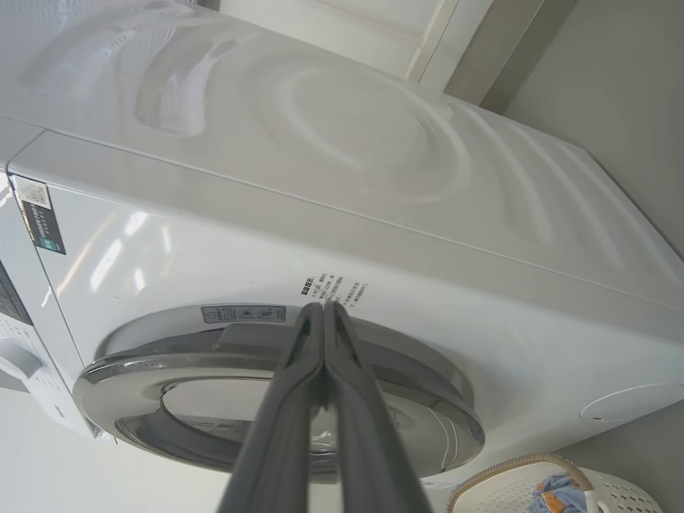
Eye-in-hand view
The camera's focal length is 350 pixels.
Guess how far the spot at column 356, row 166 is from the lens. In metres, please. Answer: Estimated at 0.310 m.
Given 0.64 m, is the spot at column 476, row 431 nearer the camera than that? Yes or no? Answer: Yes
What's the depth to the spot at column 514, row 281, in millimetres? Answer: I'd say 280 mm.
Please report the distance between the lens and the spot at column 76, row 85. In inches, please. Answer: It's about 10.4 in away.
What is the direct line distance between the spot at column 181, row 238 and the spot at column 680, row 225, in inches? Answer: Approximately 23.5 in.
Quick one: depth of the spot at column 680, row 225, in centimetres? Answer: Maybe 47.5 cm.
